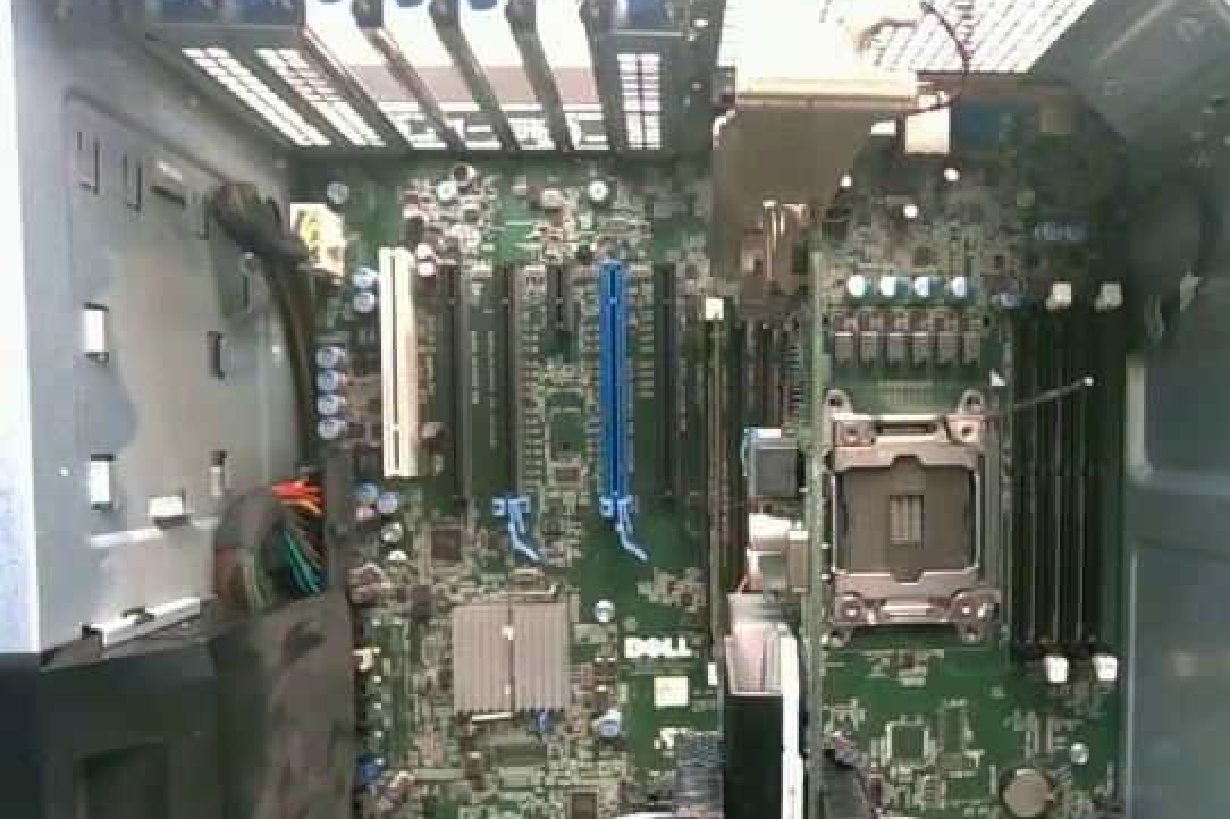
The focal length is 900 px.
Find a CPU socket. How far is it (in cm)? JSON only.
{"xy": [915, 482], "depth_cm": 35.8}
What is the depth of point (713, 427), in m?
0.351
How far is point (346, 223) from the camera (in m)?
0.342
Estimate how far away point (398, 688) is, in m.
0.351
